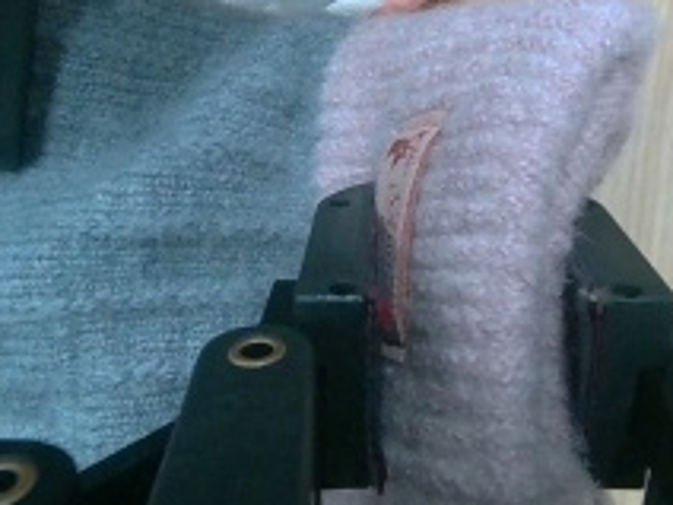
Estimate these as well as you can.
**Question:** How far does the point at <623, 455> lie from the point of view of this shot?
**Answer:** 7.8cm

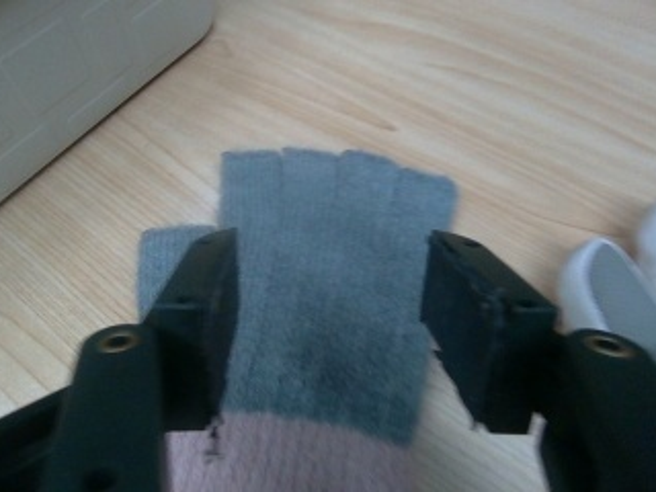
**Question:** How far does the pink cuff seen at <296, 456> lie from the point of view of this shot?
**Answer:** 10.0cm

